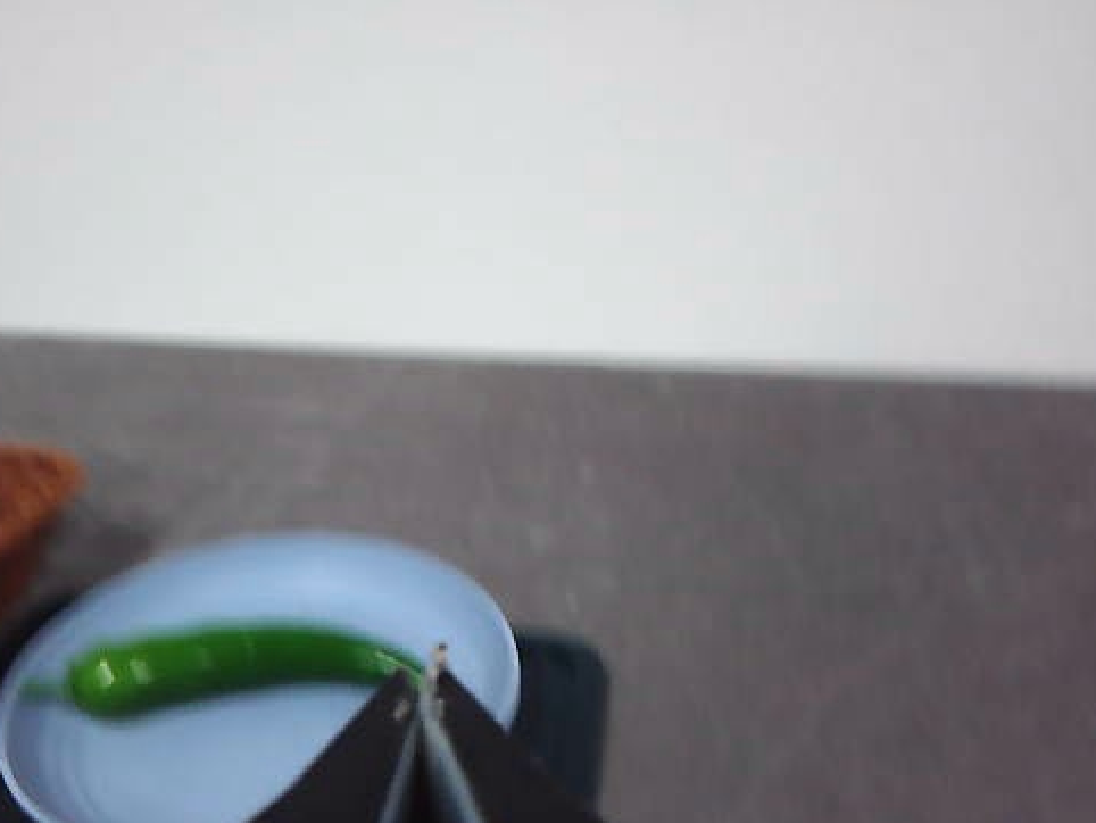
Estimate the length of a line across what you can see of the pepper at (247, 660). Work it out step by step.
Physical size ≈ 13.7 cm
Opposite edges: (30, 688), (382, 644)
Apparent size = √((382 − 30)² + (688 − 644)²) = 355 px
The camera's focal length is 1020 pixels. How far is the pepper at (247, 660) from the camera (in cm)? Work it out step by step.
Depth = focal length × physical size / apparent size = 1020 × 13.7 / 355 = 39.4 cm
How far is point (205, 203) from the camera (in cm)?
76.4
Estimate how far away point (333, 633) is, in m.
0.416
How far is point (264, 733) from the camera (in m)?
0.402
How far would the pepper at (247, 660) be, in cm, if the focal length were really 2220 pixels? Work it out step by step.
Depth = focal length × physical size / apparent size = 2220 × 13.7 / 355 = 85.7 cm
